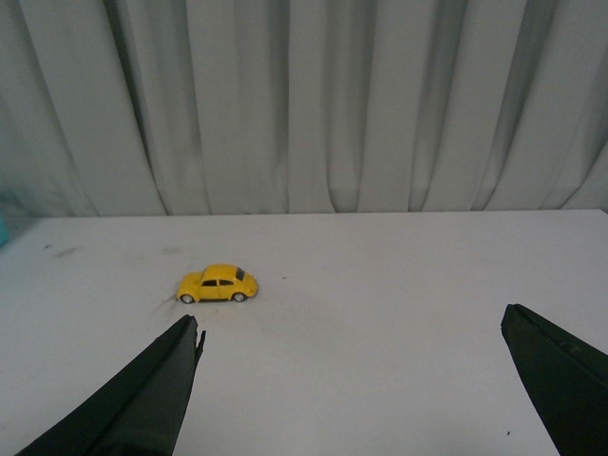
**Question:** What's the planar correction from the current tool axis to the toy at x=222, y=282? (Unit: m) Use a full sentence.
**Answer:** Move the gripper 0.11 metres to the left and 0.22 metres down.

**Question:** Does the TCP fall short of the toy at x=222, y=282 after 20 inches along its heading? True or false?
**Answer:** False.

